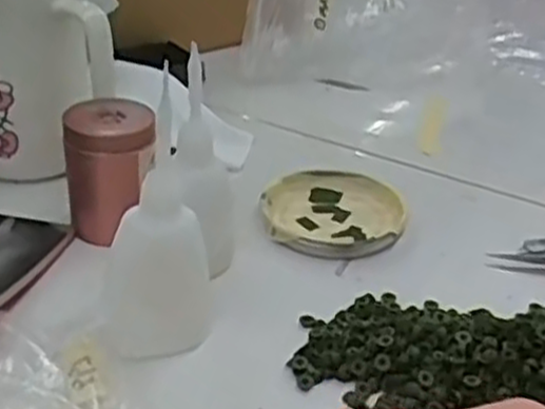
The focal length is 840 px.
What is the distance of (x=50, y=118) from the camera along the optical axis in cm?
46.0

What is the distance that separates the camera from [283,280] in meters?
0.425

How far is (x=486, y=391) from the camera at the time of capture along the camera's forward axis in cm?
34.5

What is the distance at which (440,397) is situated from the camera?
0.340 m

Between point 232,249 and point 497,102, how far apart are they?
0.359 m

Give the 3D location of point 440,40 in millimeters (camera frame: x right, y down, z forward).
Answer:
(140, -137, 695)

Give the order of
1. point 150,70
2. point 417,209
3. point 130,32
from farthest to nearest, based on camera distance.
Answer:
point 130,32
point 150,70
point 417,209

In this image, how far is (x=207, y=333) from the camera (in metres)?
0.384

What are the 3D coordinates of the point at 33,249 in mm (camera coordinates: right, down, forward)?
(-116, 22, 415)

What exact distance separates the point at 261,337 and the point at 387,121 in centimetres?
30.4

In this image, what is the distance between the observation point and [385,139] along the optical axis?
0.650 metres

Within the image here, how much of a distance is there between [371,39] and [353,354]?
36.6 centimetres

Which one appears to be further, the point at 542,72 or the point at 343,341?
the point at 542,72

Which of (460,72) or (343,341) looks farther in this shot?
(460,72)

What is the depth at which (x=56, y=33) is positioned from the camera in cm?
43.9

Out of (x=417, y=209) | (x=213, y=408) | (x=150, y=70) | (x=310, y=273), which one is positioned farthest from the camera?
(x=150, y=70)

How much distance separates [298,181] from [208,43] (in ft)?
0.694

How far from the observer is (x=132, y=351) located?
0.362m

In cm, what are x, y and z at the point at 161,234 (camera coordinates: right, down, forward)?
(-4.6, 1.2, 35.0)

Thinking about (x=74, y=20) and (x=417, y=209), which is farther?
(x=417, y=209)

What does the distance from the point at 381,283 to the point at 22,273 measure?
6.86 inches

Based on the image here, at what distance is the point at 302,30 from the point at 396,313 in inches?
12.43

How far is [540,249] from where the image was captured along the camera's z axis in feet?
1.471
